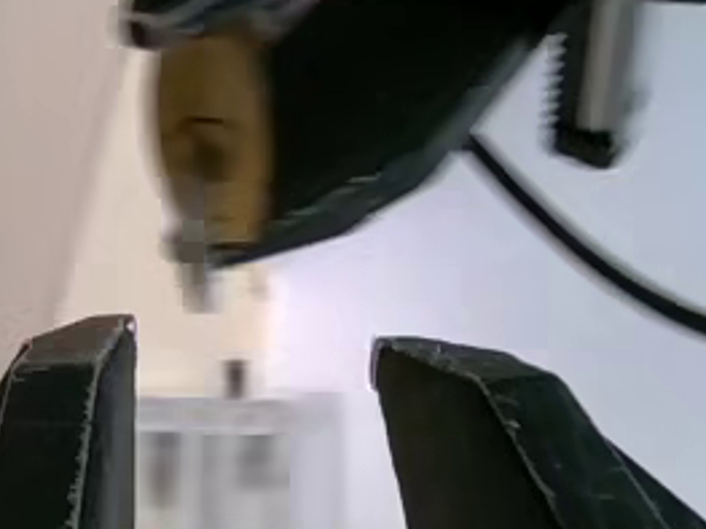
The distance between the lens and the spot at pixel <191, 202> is eleven centimetres.
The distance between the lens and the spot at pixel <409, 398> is ten centimetres.
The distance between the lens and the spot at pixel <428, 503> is nine centimetres.
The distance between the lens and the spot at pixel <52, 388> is eight centimetres.
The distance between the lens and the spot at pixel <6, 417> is seven centimetres.
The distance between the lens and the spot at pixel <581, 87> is sixteen centimetres.
